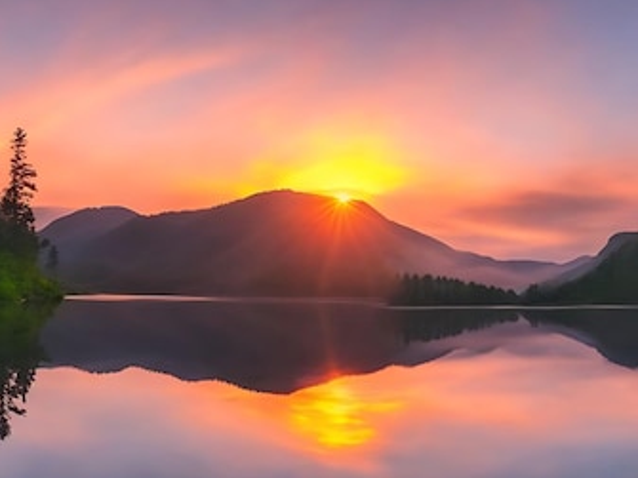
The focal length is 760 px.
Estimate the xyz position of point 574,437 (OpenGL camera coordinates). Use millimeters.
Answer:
(9494, -7430, -28204)

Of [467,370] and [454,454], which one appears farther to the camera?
[467,370]

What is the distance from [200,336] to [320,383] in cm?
3527

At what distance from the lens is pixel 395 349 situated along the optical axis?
6478cm

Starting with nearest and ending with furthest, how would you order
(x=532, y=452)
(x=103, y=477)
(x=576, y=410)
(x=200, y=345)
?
(x=103, y=477) → (x=532, y=452) → (x=576, y=410) → (x=200, y=345)

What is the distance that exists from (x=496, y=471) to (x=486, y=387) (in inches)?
718

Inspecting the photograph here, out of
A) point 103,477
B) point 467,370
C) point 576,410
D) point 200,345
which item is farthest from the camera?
point 200,345

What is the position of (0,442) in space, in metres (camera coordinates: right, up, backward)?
(-10.97, -7.04, -25.33)

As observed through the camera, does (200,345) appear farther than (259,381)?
Yes

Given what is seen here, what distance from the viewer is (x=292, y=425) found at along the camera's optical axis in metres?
29.1

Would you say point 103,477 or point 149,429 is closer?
point 103,477

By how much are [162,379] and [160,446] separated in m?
16.7

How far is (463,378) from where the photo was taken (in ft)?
148

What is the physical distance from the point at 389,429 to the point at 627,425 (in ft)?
32.3

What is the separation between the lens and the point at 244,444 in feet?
84.8

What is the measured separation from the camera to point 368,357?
189 ft

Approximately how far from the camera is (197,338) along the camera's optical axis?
71.5 metres

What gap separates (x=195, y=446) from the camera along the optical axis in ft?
84.2

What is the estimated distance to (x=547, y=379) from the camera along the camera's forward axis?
146ft

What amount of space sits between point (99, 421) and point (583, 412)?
68.1ft

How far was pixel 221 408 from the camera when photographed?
3278 centimetres

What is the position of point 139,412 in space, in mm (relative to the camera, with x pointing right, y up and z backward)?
(-7740, -7519, -32108)

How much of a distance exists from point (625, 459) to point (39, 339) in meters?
51.8
